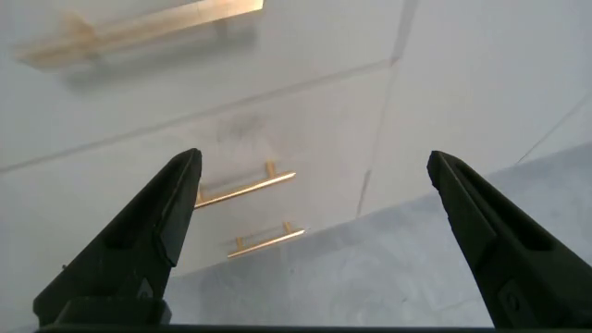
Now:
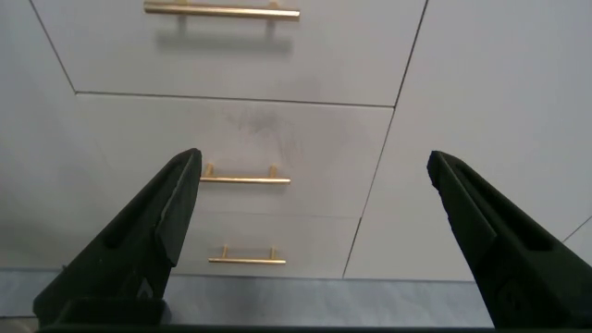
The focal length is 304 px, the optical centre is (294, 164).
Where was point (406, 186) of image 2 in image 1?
[407, 130]
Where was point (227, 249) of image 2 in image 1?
[241, 239]
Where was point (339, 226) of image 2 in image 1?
[346, 184]
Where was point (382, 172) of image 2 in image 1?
[382, 127]
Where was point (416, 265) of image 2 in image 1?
[422, 186]
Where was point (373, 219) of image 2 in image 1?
[377, 168]
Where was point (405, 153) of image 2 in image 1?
[403, 102]
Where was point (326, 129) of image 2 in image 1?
[316, 109]
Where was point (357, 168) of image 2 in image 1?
[356, 133]
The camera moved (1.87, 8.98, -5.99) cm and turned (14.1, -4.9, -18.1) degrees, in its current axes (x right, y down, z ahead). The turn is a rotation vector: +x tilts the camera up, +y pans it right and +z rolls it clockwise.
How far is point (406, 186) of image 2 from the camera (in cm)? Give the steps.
In image 1: (407, 130)
Lens distortion: small
Corrected for the turn = (407, 130) rotated by (-14.1, 4.9, 18.1) degrees = (433, 247)
Parallax in y = 247 - 186 = 61 px
Pixels from centre = 247 - 164 = 83 px
Depth = (focal length * move down - pixels from centre * move ahead) / parallax = (304 * 8.98 - 83 * (-5.99)) / 61 = (2729.92 - (-497.17)) / 61 = 3227.09 / 61 = 52.9 cm
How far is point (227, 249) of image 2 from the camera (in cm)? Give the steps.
In image 1: (241, 239)
Lens distortion: small
Corrected for the turn = (241, 239) rotated by (-14.1, 4.9, 18.1) degrees = (229, 304)
Parallax in y = 304 - 249 = 55 px
Pixels from centre = 304 - 164 = 140 px
Depth = (focal length * move down - pixels from centre * move ahead) / parallax = (304 * 8.98 - 140 * (-5.99)) / 55 = (2729.92 - (-838.6)) / 55 = 3568.52 / 55 = 64.9 cm
